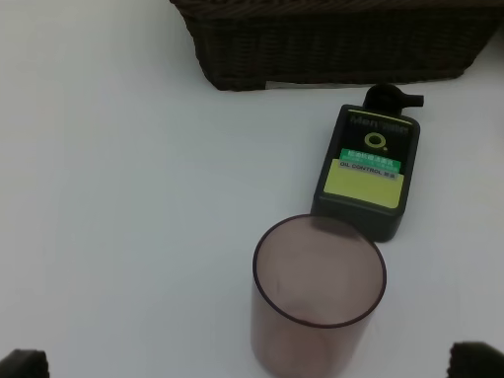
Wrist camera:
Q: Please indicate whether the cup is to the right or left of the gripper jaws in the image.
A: Right
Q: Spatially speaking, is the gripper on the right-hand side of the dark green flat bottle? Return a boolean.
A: False
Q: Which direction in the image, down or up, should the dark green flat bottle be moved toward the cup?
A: Down
